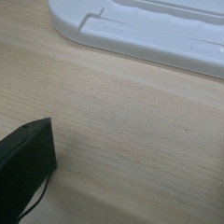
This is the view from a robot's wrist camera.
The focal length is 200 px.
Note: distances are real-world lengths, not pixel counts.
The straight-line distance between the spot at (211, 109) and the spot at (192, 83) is 19 millimeters.
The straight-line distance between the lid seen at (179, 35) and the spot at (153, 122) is 56 millimeters.
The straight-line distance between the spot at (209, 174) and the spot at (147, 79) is 60 millimeters.
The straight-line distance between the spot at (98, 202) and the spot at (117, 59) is 81 millimeters.
